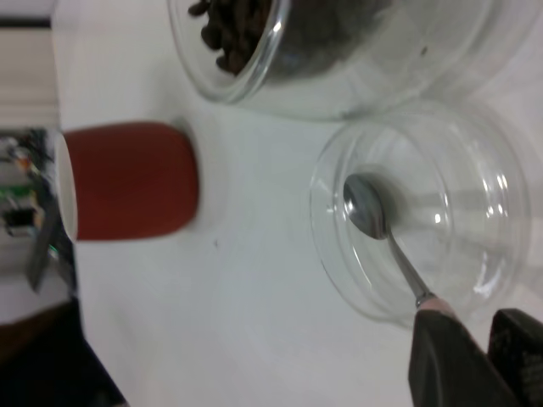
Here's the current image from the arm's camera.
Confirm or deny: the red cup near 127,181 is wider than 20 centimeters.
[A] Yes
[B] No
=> B
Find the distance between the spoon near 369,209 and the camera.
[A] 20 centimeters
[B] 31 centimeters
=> A
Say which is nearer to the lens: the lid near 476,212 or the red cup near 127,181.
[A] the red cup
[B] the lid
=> B
